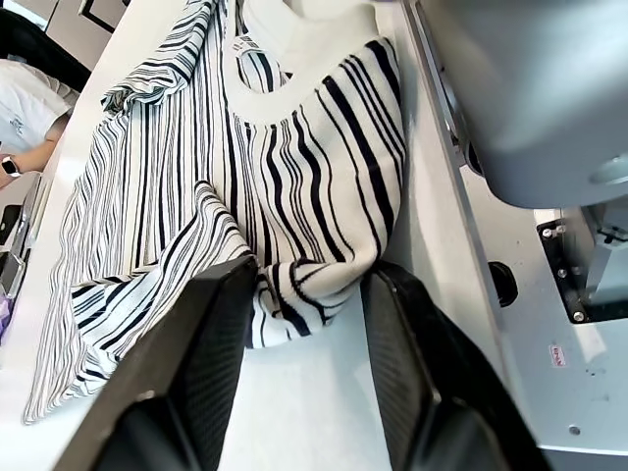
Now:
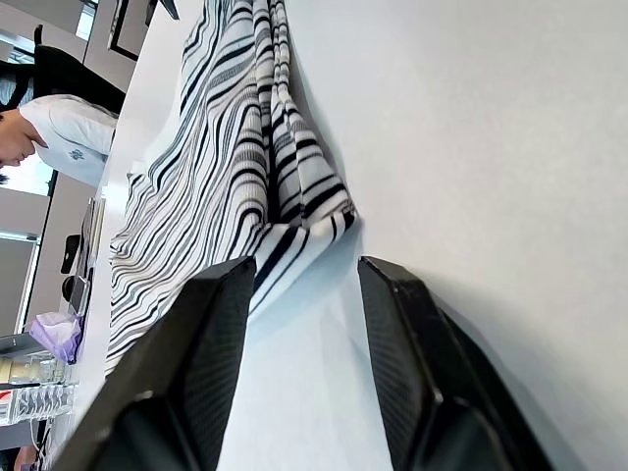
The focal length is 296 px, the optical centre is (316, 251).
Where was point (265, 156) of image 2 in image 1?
moved
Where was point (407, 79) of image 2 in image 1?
hidden
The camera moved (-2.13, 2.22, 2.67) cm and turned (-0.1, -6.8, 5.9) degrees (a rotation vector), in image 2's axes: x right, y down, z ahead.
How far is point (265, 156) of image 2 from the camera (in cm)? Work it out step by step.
Match in image 1: it moved, so can't triangulate
Depth ≈ 14.4 cm
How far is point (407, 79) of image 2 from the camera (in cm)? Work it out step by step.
Match in image 1: hidden, so can't triangulate
Depth ≈ 11.0 cm
